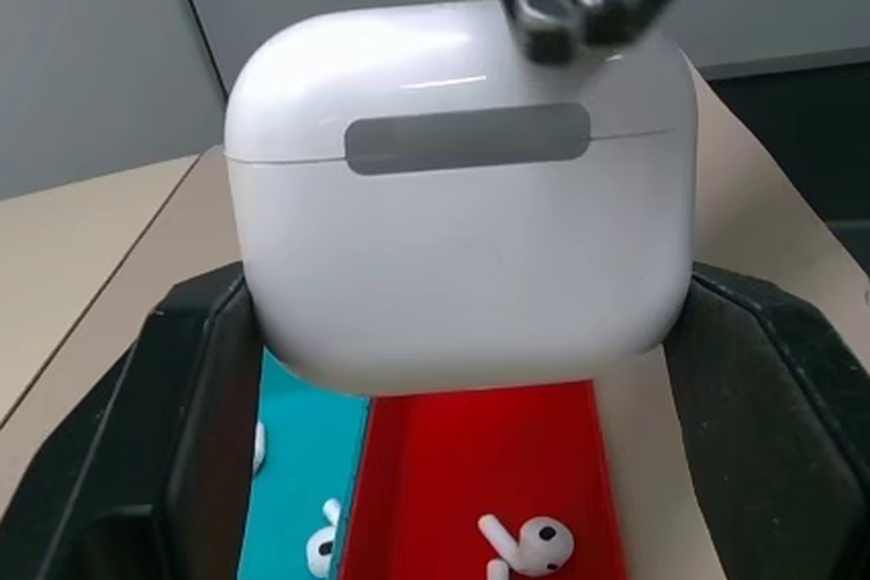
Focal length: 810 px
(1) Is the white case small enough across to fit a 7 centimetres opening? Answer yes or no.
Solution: Yes.
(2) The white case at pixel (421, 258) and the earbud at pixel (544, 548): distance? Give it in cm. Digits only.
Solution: 17.3
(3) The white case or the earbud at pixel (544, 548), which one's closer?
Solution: white case
